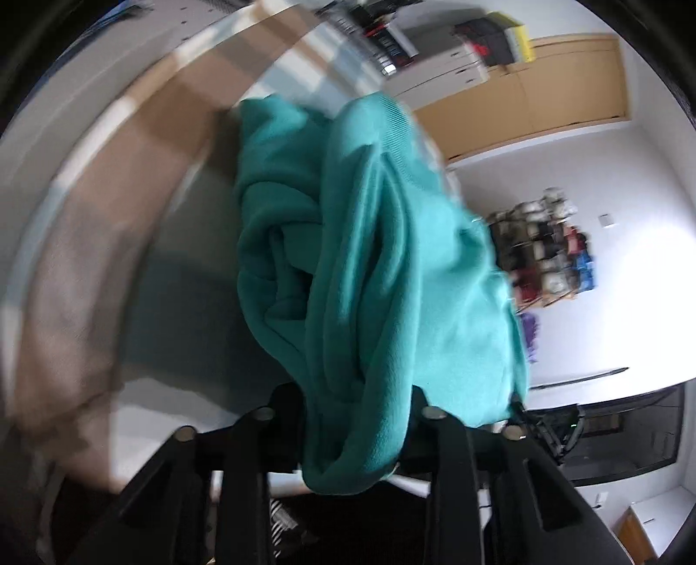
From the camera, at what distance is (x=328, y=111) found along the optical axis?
295 millimetres

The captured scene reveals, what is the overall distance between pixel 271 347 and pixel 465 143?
91.85 inches

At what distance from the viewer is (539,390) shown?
1.17 m

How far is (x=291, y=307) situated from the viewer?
120 millimetres

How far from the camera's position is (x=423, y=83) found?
1.00m

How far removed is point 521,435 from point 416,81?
151.8cm

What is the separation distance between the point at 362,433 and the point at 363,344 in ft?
0.10

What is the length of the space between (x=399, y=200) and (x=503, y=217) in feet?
5.58

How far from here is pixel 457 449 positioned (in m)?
0.06

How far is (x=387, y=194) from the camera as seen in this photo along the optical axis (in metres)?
0.10

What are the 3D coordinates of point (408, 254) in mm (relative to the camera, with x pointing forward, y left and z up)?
(95, -22, 16)

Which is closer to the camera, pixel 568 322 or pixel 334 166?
pixel 334 166

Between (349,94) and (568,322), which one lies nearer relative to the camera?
(349,94)

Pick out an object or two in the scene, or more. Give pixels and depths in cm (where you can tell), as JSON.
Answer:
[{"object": "wooden wardrobe", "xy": [544, 87]}, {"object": "teal sweatshirt", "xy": [370, 261], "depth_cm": 9.7}, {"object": "shoe rack", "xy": [548, 251], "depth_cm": 116.9}]

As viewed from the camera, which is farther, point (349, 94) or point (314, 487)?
point (349, 94)

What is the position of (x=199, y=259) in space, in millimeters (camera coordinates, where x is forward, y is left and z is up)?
(150, 94, 24)

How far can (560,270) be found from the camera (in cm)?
110.9

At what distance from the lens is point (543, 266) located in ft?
3.89
